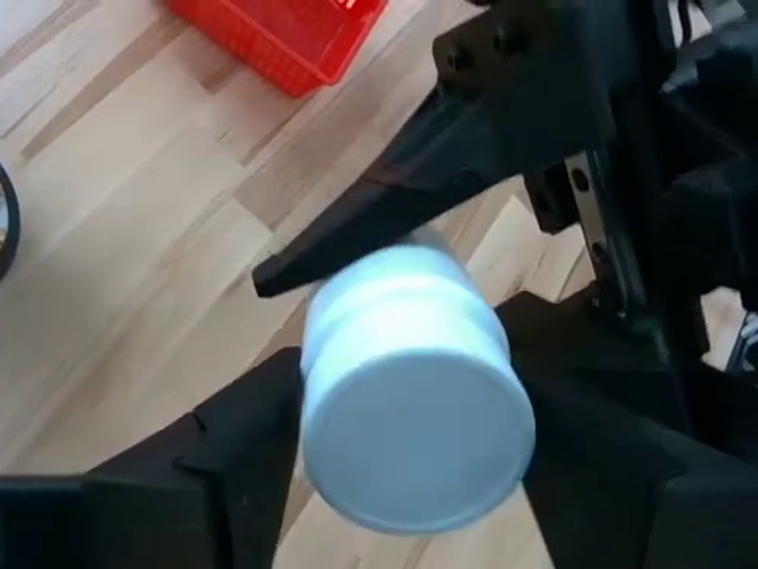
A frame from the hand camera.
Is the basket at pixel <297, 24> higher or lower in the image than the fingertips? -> higher
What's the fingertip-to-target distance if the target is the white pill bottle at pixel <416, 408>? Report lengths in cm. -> 3.5cm
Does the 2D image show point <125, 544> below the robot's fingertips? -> yes
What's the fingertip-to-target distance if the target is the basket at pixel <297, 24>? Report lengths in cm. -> 34.7cm
